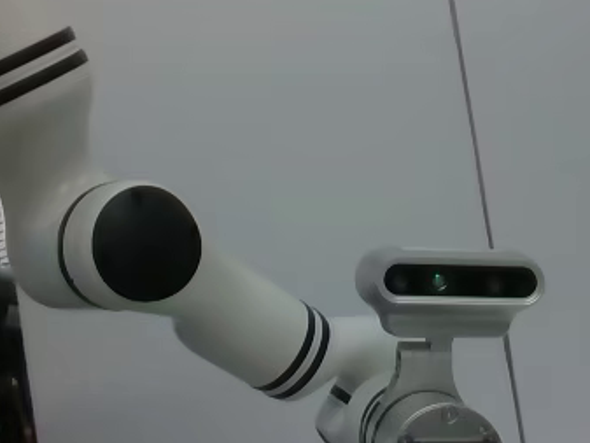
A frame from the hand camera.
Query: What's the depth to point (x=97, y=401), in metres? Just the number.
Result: 0.921
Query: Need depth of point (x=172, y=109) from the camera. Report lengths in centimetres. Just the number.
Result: 90.5
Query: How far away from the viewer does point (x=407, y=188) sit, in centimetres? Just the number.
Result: 90.1
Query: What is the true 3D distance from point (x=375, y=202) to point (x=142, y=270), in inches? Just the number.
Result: 15.2
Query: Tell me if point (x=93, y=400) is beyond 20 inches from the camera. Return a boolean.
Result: True
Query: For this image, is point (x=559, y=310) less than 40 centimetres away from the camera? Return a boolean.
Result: False
